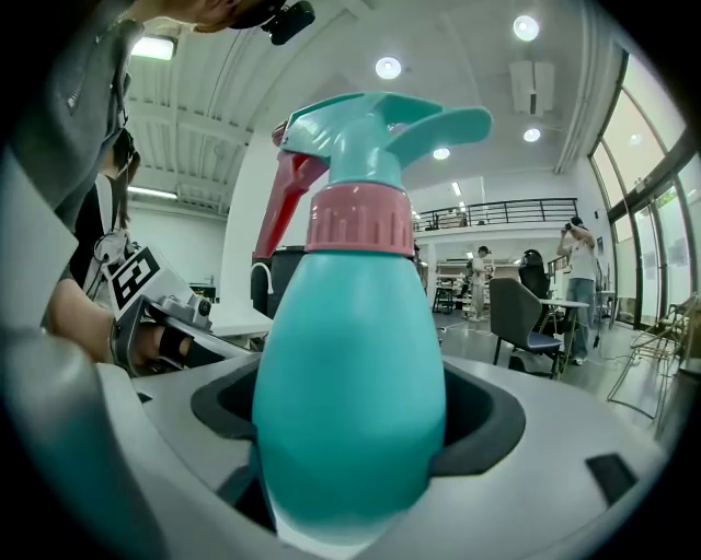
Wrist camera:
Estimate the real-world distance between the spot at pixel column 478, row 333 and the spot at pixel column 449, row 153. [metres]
I'd say 4.68 meters.
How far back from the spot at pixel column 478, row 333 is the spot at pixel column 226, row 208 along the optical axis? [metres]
It's 0.89 meters farther away.
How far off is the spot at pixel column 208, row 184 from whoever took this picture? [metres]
It's roughly 2.32 meters from the lens.
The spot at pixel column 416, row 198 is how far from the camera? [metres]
Close to 5.27 meters.
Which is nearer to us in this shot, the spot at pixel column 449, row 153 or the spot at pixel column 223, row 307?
The spot at pixel column 223, row 307 is nearer the lens.
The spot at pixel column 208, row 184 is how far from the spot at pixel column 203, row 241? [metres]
Close to 1.55 meters.
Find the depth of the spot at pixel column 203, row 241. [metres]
About 3.20 meters.
